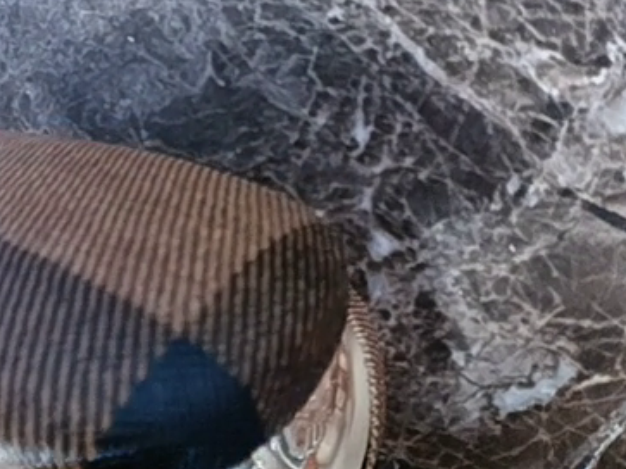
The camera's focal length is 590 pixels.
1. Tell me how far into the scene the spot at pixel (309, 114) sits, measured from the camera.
Looks like 11.3 cm.
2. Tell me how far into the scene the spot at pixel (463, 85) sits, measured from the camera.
Looks like 10.1 cm.
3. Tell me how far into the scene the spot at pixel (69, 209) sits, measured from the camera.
Looks like 5.9 cm.
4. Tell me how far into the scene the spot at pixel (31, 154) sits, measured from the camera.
Looks like 7.1 cm.
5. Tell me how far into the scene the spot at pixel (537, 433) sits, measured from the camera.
Looks like 9.5 cm.
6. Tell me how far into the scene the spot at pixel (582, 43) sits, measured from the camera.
Looks like 9.1 cm.
